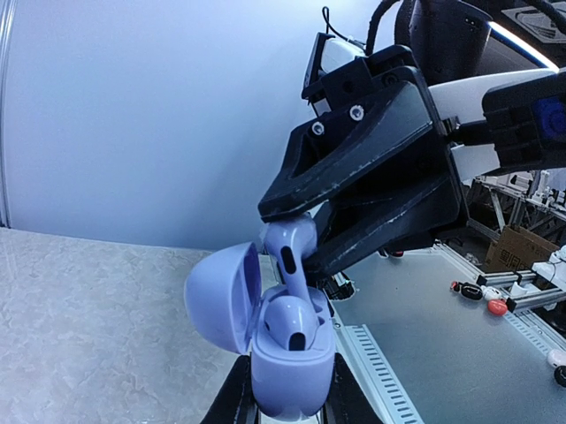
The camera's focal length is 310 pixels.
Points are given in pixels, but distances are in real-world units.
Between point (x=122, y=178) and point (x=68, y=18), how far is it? It's about 42.4cm.
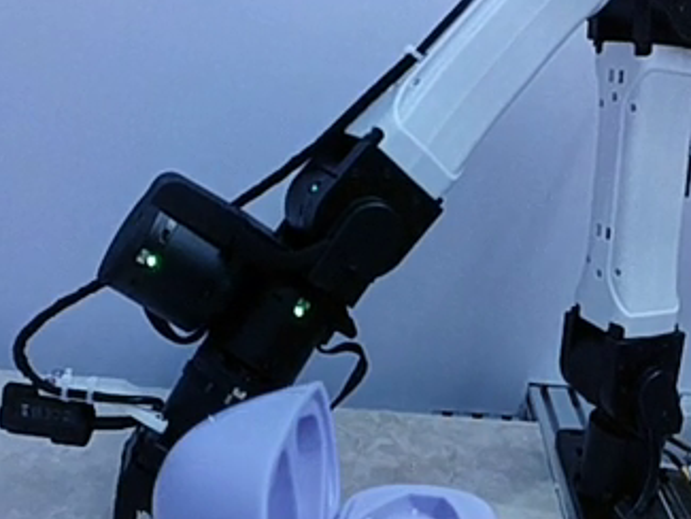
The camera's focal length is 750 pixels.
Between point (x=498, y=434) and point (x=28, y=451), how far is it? It's about 41.1cm.
